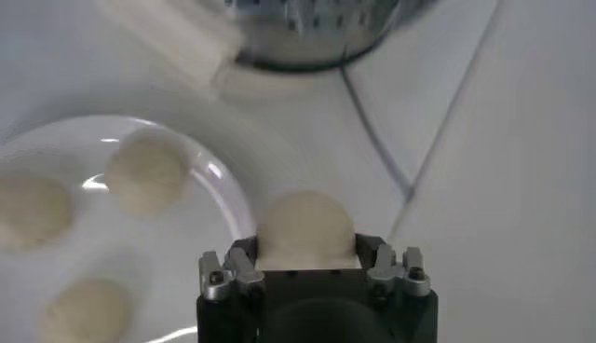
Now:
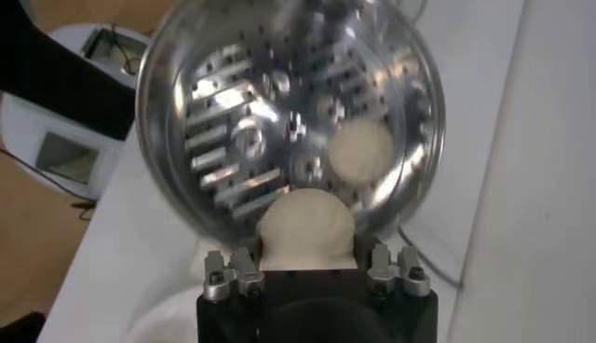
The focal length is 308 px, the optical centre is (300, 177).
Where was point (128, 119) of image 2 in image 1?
out of view
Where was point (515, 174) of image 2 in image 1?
[482, 98]
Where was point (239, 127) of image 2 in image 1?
out of view
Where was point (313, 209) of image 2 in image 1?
moved
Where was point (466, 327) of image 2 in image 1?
[404, 234]
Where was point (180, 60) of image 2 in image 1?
out of view
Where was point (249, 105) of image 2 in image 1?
out of view
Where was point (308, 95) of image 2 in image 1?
out of view
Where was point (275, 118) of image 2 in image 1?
out of view
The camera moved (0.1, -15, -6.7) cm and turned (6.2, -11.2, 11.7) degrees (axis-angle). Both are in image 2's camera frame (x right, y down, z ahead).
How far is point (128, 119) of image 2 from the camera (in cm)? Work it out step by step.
Match in image 1: out of view, so can't triangulate
Depth ≈ 96.3 cm
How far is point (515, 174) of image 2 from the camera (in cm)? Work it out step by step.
Match in image 1: (482, 98)
Lens distortion: small
Without the rotation = (482, 98) rotated by (-6.2, 11.2, -11.7) degrees = (547, 78)
Disparity in y = 78 - 174 = -96 px
Pixels from centre = 78 - 177 = -99 px
Depth = (focal length * move down - pixels from centre * move ahead) / disparity = (308 * (-15) - (-99) * (-6.7)) / (-96) = (-4620 - 663.3) / (-96) = -5283.3 / (-96) = 55.0 cm
